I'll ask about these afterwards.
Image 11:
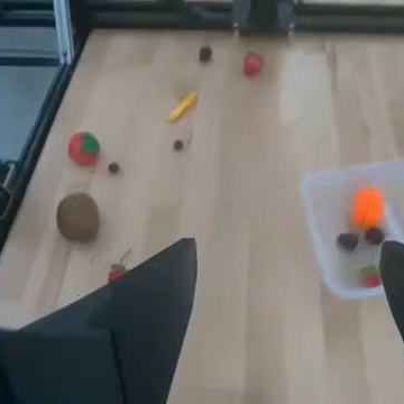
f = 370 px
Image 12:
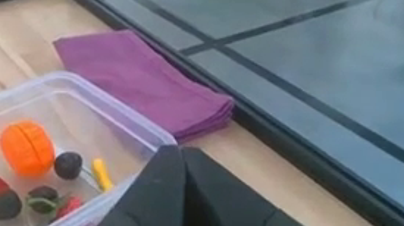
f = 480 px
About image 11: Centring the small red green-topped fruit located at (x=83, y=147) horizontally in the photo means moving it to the right.
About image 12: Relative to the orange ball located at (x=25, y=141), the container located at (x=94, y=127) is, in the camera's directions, 6 centimeters to the right, 1 centimeter up and 4 centimeters forward.
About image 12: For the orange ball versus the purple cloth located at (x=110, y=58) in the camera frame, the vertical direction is down.
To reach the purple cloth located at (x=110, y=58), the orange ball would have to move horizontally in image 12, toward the right.
